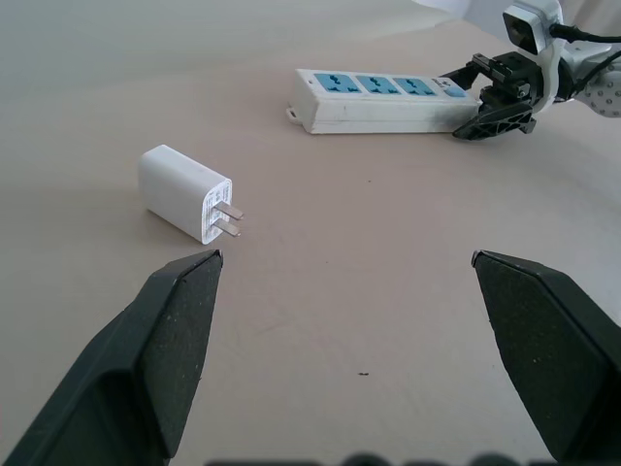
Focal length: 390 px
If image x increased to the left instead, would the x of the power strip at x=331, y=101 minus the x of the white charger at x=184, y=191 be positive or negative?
negative
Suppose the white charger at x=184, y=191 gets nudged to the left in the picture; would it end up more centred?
no
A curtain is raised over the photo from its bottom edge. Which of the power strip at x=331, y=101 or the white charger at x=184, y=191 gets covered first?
the white charger
